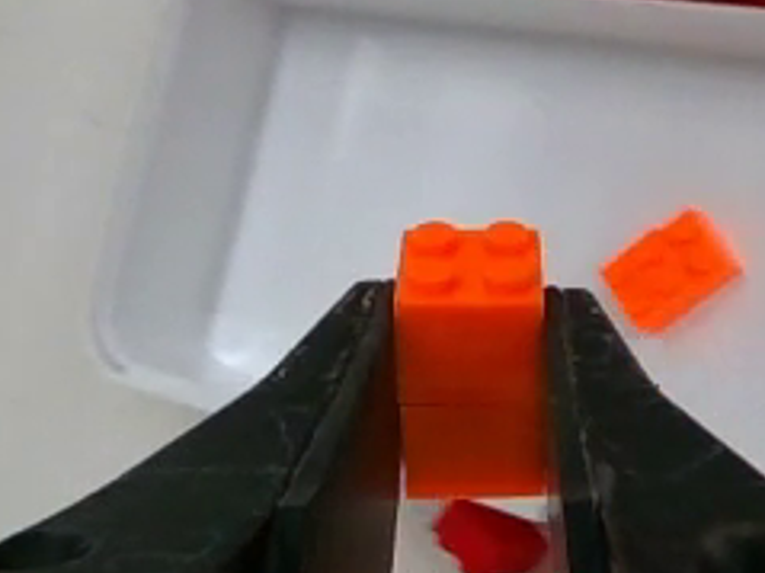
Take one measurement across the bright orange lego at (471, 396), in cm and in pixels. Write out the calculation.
Real span ≈ 3.0 cm
Opposite edges: (468, 228), (473, 497)
Span in pixels = √((473 − 468)² + (497 − 228)²) = 269 px
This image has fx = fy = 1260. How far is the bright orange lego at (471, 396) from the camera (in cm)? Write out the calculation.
Depth = focal length × real span / span in pixels = 1260 × 3.0 / 269 = 14.1 cm
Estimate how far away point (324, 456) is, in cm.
9.7
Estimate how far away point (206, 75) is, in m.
0.325
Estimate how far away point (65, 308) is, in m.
0.373
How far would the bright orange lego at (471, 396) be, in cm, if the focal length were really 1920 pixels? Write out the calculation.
Depth = focal length × real span / span in pixels = 1920 × 3.0 / 269 = 21.4 cm
